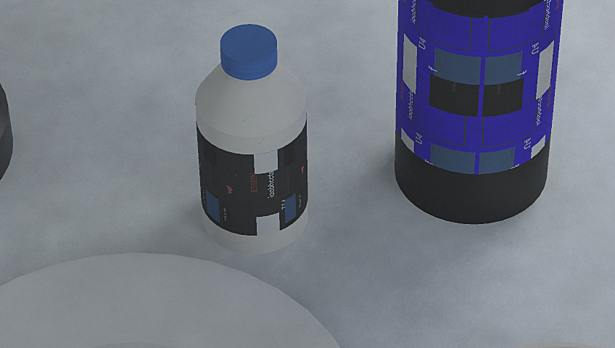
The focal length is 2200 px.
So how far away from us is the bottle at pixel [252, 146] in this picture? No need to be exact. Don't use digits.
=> forty-six inches
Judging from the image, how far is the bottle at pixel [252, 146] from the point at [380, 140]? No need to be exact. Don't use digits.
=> six inches
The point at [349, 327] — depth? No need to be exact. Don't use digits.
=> forty-seven inches
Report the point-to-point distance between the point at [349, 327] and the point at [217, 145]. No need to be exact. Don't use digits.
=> five inches
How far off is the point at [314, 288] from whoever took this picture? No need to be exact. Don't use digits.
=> forty-seven inches
